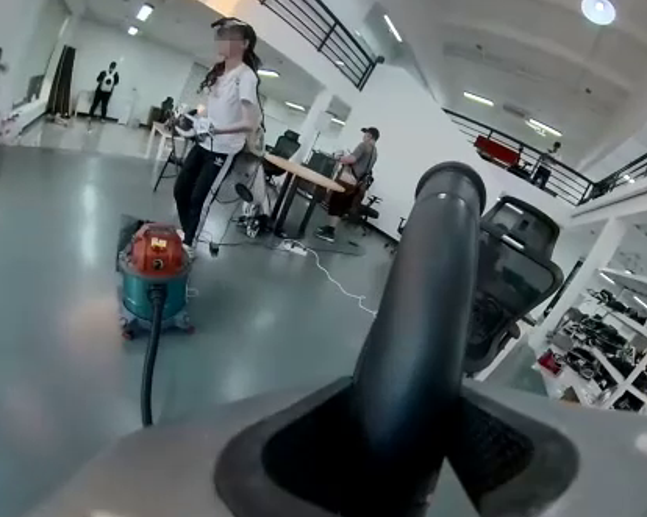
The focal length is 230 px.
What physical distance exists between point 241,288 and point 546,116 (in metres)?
9.03

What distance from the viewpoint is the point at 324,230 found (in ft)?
11.25

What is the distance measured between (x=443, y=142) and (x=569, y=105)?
4556 millimetres

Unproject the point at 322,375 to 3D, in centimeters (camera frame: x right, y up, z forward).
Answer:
(-2.6, -61.9, 120.2)

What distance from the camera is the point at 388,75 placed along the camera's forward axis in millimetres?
4408

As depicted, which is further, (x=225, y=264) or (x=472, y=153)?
(x=472, y=153)

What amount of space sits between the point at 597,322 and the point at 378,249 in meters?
3.27

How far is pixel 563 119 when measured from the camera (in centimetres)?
402.8

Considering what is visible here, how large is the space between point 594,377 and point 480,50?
25.774 feet

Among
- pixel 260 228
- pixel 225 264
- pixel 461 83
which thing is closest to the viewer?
pixel 225 264

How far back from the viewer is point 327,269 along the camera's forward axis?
7.911 feet

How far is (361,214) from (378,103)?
2.63 metres

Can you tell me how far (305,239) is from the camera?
290.6cm

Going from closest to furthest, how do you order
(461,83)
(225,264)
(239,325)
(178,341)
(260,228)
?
(178,341) → (239,325) → (225,264) → (260,228) → (461,83)

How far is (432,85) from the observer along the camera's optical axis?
6.08 metres

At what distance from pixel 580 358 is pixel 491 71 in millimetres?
7746

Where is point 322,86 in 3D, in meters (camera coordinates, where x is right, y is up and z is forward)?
(-0.202, 3.561, 4.415)

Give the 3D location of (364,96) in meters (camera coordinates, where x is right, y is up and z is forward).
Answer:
(0.748, 3.729, 4.774)

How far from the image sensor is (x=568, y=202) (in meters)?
3.53

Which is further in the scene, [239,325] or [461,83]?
[461,83]

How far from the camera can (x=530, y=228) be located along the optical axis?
64.5 cm

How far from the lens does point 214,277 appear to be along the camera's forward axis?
1.64 metres

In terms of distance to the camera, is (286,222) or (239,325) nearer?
(239,325)
